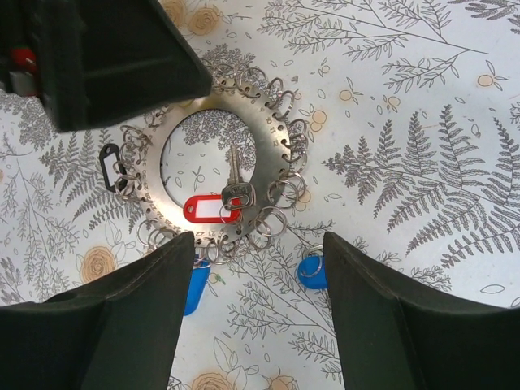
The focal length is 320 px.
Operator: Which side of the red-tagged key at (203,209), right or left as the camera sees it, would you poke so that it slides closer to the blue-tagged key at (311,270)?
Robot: Left.
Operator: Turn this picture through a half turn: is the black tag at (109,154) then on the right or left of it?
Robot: Right.
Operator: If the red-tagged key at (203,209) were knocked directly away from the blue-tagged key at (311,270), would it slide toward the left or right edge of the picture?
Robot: Left.
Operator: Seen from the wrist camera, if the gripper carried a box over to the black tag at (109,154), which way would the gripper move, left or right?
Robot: Left.
